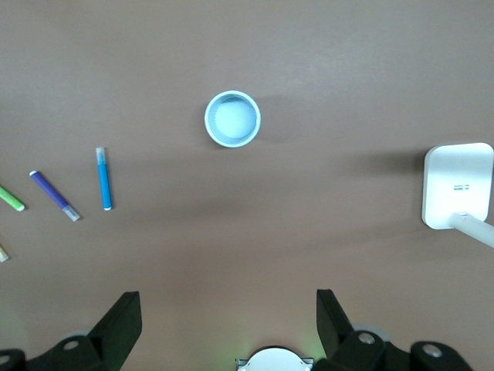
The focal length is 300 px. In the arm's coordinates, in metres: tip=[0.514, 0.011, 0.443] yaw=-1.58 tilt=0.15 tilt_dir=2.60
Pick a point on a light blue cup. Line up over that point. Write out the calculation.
Light blue cup: pixel (232, 116)
Spot straight below the gripper: (258, 162)
Gap right in the image ≈ -0.047 m
Gap up in the image ≈ 0.090 m
Image right, in the arm's axes = (cos(yaw), sin(yaw)) = (cos(-1.58), sin(-1.58)) = (-0.009, -1.000)
Image up, in the arm's axes = (-sin(yaw), cos(yaw)) = (1.000, -0.009)
Move = gap right × image right + gap up × image up = -0.047 × (-0.009, -1.000) + 0.090 × (1.000, -0.009) = (0.090, 0.046) m
Goal = tip + move = (0.514, 0.011) + (0.090, 0.046) = (0.604, 0.057) m
Length of the move = √(0.090² + 0.046²) = 0.101 m
Lined up before moving (within 0.02 m)? 0.101 ≥ 0.02, so no
